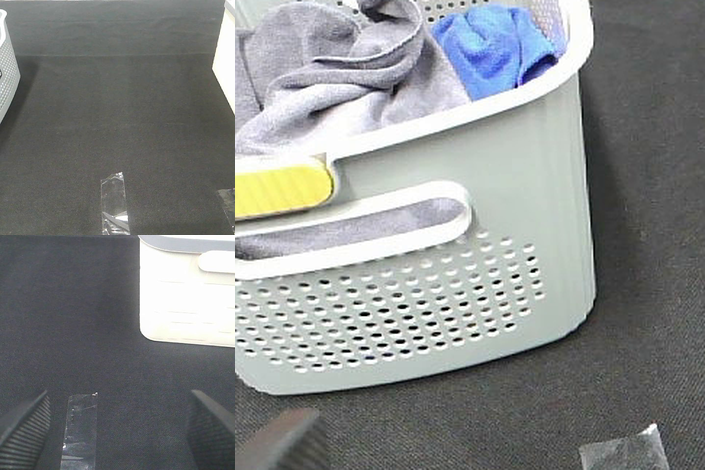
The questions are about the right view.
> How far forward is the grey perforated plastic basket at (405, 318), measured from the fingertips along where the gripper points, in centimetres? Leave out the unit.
25.1
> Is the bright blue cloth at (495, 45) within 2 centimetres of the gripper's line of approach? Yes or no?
No
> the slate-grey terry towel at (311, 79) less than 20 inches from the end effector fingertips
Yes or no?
Yes
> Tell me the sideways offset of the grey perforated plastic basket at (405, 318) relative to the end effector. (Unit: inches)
left 2.6
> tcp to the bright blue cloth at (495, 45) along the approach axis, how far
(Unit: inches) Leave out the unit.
16.9
